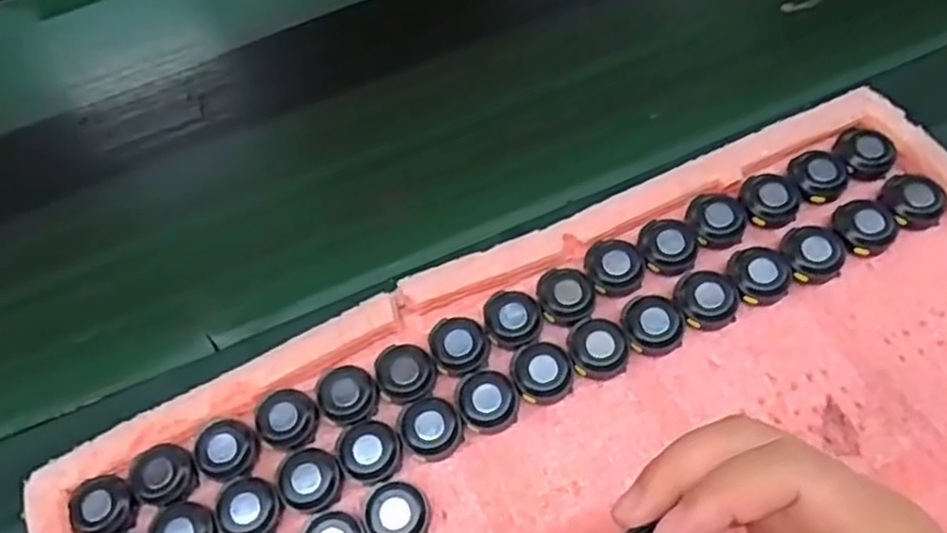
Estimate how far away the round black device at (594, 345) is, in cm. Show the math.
Opposite edges: (568, 349), (629, 349)
True span ≈ 3.1 cm
Span in pixels = 629 - 568 = 61 px
Focal length ≈ 720 px
Distance from the camera = focal length · true span / span in pixels = 720 · 3.1 / 61 = 36.6 cm
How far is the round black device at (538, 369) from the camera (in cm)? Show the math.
Opposite edges: (541, 341), (541, 405)
True span ≈ 3.1 cm
Span in pixels = 405 - 341 = 64 px
Distance from the camera = focal length · true span / span in pixels = 720 · 3.1 / 64 = 34.9 cm
